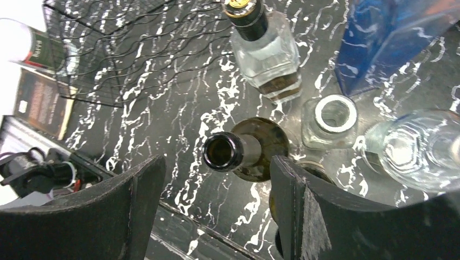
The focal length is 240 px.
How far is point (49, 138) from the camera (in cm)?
63.7
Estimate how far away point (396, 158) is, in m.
0.239
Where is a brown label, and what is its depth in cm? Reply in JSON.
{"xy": [283, 81], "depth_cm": 29.8}
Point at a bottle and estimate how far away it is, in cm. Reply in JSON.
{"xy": [264, 46], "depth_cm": 22.7}
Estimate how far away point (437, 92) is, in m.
0.360
